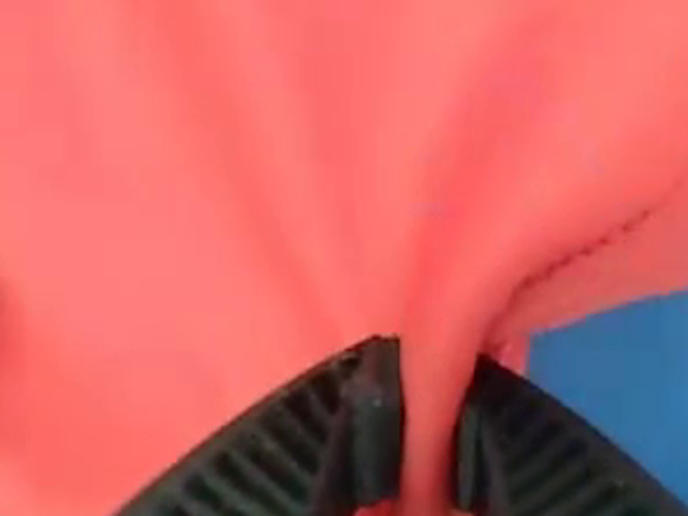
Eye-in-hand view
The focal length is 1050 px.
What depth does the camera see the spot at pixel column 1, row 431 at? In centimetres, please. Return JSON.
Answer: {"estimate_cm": 20.4}
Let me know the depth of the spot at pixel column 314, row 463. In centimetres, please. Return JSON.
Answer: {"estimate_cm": 11.3}
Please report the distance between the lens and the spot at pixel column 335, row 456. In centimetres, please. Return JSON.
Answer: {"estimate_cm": 11.4}
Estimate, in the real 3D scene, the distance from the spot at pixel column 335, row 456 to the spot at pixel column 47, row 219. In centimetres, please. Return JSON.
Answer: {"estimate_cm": 10.0}
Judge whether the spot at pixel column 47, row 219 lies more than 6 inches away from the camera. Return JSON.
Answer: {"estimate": true}
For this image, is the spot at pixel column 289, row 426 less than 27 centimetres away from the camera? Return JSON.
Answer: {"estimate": true}
